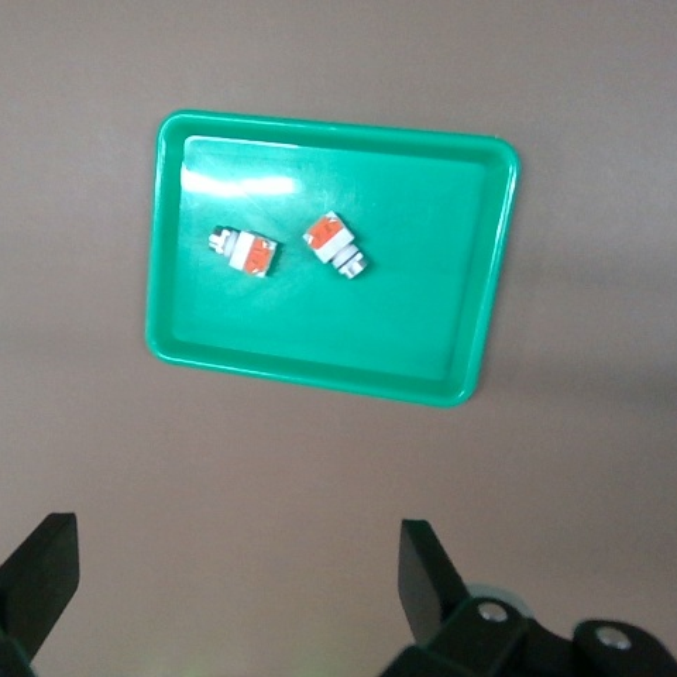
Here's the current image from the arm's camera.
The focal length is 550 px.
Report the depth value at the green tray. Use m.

About 0.521 metres from the camera.

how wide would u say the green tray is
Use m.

Looks like 0.335 metres.

